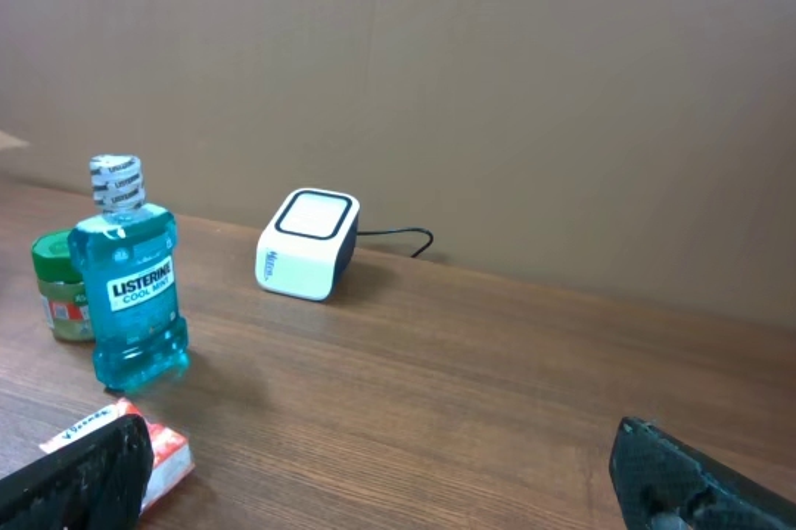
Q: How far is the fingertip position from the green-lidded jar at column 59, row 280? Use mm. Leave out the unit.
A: 391
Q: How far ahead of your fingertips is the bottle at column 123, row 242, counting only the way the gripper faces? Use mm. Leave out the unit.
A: 228
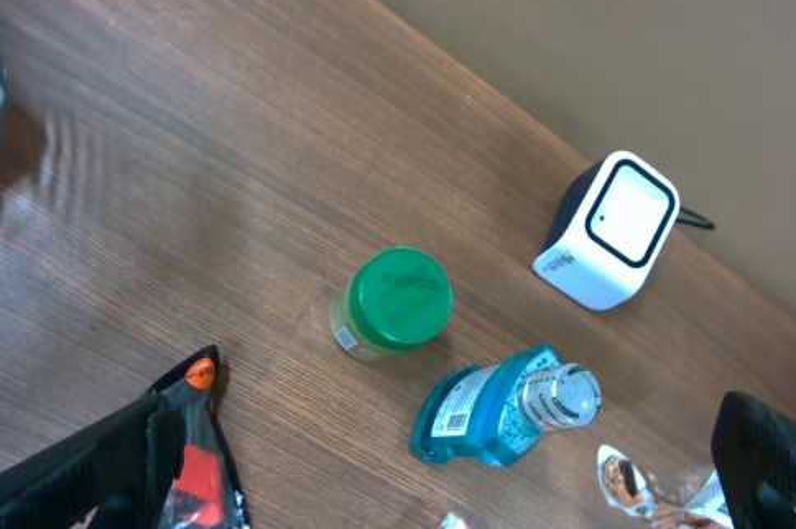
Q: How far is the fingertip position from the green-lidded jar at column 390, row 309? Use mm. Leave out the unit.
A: 248
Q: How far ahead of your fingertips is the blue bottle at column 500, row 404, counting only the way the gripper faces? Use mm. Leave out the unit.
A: 154
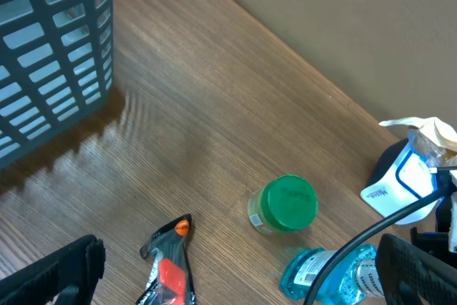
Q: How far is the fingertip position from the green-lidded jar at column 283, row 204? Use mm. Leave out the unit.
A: 233
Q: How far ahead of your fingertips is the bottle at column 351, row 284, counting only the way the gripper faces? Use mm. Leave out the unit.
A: 106
